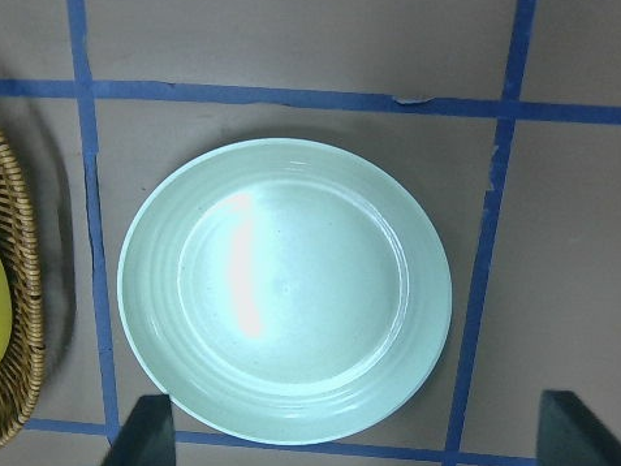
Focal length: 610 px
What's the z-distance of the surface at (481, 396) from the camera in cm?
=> 39.7
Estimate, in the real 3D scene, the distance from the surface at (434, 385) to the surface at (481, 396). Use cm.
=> 3.2
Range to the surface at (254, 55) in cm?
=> 33.6
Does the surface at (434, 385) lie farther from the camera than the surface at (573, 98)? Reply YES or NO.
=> YES.
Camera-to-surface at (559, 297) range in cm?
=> 37.1
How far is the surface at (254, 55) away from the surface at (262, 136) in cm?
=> 4.4
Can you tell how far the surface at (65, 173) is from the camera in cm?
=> 36.6
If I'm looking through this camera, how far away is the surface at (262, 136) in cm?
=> 35.0
